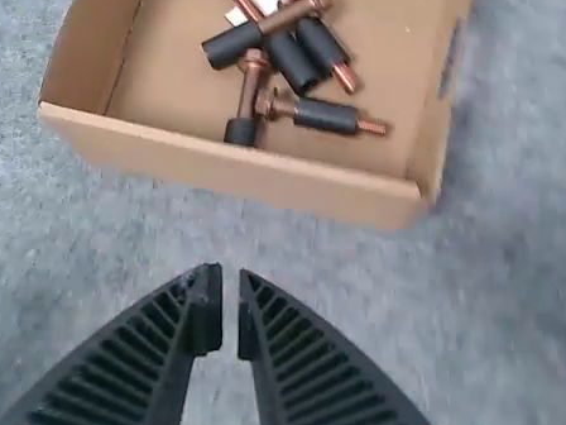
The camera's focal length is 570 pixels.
Let me know the depth of the cardboard box @ 230,170.
Answer:
That's 0.274 m.
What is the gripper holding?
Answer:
The gripper isn't holding anything.
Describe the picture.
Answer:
An open black gripper points toward a shallow cardboard box of copper-coloured bolts with black sleeves, on a mottled grey surface.
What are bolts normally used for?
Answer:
Bolts are normally used to fasten parts together.
